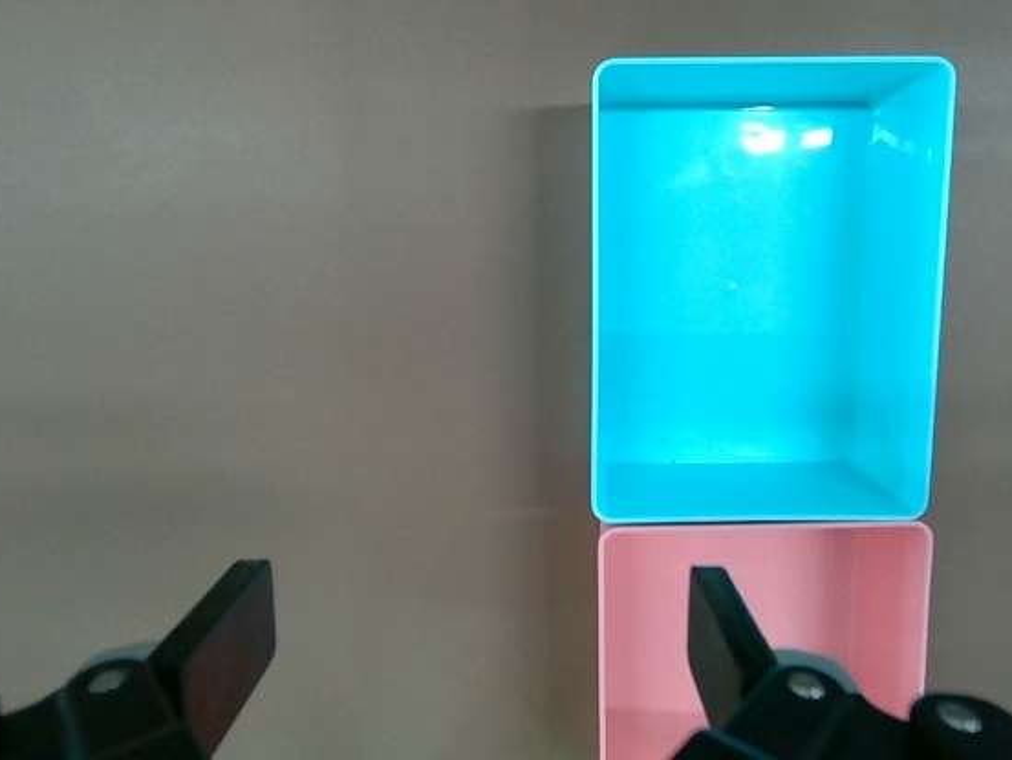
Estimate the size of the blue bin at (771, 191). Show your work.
Actual span: about 32.2 cm
Opposite edges: (771, 520), (774, 60)
Span in the image = sqrt((774 - 771)^2 + (520 - 60)^2) = 460 px
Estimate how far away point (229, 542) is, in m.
0.617
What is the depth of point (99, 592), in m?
0.624
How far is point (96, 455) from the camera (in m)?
0.609
